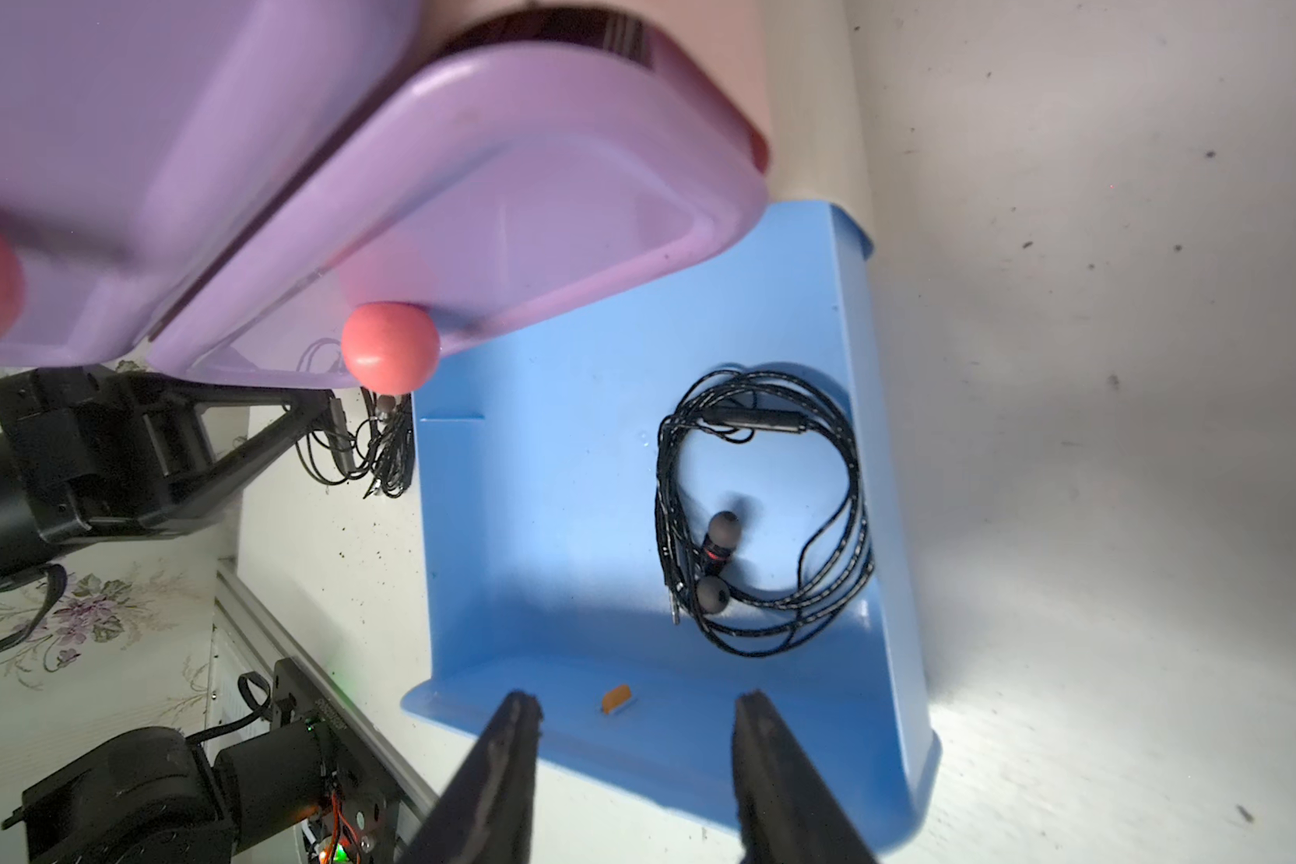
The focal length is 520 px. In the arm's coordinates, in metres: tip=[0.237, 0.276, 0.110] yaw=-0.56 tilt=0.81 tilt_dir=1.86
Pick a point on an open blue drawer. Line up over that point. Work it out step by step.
Open blue drawer: at (561, 525)
Where the gripper would land: (627, 721)
Error right in the picture ≈ -0.118 m
Error up in the picture ≈ 0.011 m
Picture right, in the arm's axes = (cos(yaw), sin(yaw)) = (cos(-0.56), sin(-0.56)) = (0.847, -0.531)
Picture up, in the arm's axes = (-sin(yaw), cos(yaw)) = (0.531, 0.847)
Move = error right × picture right + error up × picture up = -0.118 × (0.847, -0.531) + 0.011 × (0.531, 0.847) = (-0.094, 0.072) m
Target = tip + move = (0.237, 0.276) + (-0.094, 0.072) = (0.143, 0.348) m
Distance to move = √((-0.094)² + 0.072²) = 0.118 m
Lined up before the move (within 0.02 m)? 0.118 ≥ 0.02, so no
